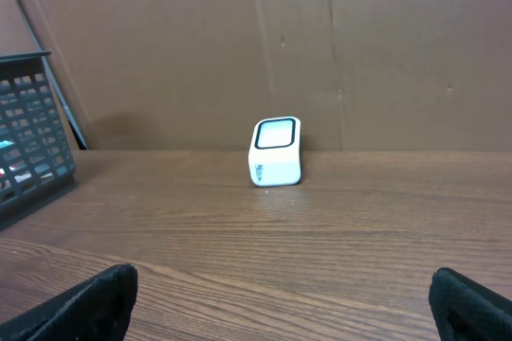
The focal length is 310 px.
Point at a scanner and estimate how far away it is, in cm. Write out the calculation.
Pixel: (275, 151)
Edge pixels: (248, 152), (301, 152)
Apparent span = 301 - 248 = 53 px
Actual span: about 9.4 cm
Distance from the camera = focal length * actual span / apparent span = 310 * 9.4 / 53 = 55.0 cm
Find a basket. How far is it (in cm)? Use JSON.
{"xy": [23, 142], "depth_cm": 56.1}
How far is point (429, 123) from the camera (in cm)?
56.2
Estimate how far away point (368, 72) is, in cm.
56.0
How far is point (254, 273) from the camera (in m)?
0.360
